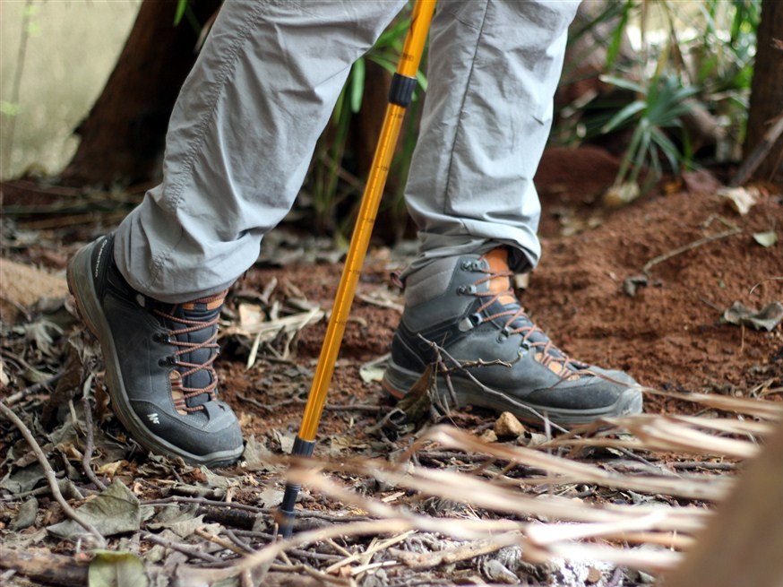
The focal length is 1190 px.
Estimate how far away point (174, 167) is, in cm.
116.9
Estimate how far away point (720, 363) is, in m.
1.46
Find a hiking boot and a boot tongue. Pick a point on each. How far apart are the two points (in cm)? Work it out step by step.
Hiking boot: at (494, 349), depth ≈ 134.7 cm
Boot tongue: at (197, 337), depth ≈ 124.2 cm
Gap across the image ≈ 31.3 cm
Depth gap = 134.7 - 124.2 = 10.5 cm
Straight-line distance = √(gap across the image² + depth gap²) = √(31.3² + 10.5²) = 33.0 cm
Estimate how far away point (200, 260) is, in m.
1.17
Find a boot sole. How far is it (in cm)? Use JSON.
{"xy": [517, 406], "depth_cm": 132.4}
